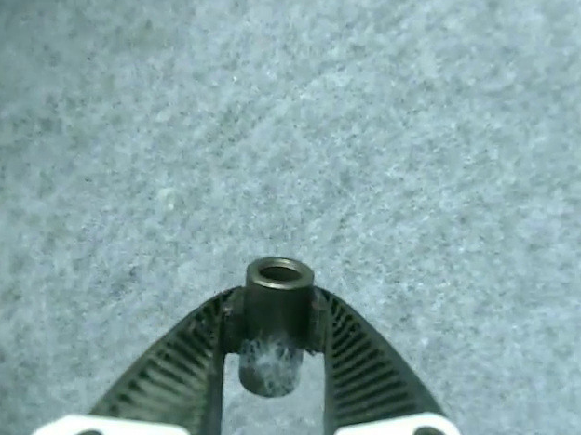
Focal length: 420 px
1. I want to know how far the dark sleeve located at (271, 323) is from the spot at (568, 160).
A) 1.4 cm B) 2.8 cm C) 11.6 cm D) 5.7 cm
C) 11.6 cm
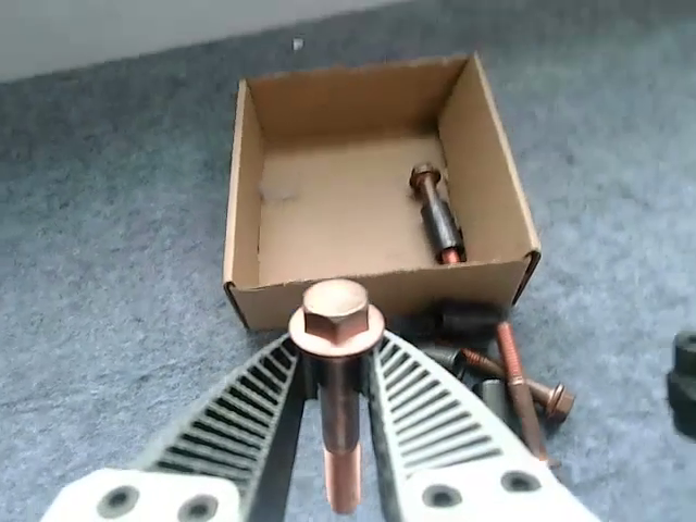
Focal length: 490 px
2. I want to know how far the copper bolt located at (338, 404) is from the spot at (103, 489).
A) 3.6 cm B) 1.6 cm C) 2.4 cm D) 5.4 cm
D) 5.4 cm
